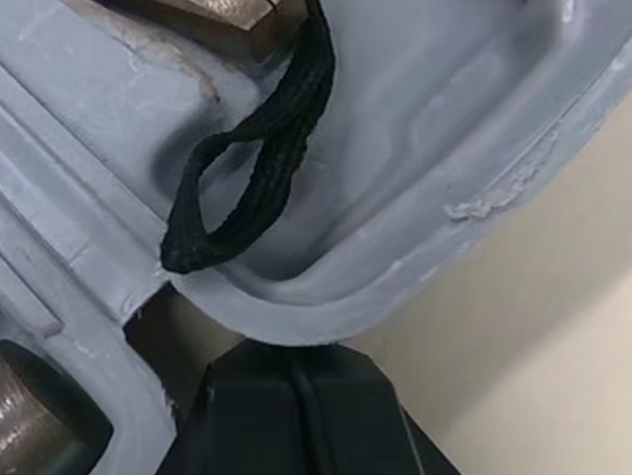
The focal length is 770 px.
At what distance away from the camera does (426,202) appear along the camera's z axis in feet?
0.299

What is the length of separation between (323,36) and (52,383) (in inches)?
2.16

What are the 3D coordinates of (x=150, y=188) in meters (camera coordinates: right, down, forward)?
(-0.020, -0.006, 0.096)

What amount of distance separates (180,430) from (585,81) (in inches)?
2.30

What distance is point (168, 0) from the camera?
100 mm

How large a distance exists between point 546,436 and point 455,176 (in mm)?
33

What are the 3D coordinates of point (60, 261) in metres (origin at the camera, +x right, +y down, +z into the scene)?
(-0.031, 0.003, 0.091)

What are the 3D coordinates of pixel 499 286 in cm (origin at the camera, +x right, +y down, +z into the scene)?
(2.2, 0.6, 10.0)

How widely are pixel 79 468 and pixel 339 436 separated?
0.117 ft

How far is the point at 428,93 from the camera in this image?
105 millimetres

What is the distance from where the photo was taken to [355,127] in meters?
0.105

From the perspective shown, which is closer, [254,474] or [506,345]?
[254,474]

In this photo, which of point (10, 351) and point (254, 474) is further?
point (10, 351)

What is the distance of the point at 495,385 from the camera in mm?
98

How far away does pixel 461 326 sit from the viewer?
99 mm

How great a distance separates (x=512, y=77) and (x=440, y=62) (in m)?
0.012

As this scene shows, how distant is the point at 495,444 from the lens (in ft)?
0.318

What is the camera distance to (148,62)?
99mm

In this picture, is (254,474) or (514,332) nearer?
(254,474)

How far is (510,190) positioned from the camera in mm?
90
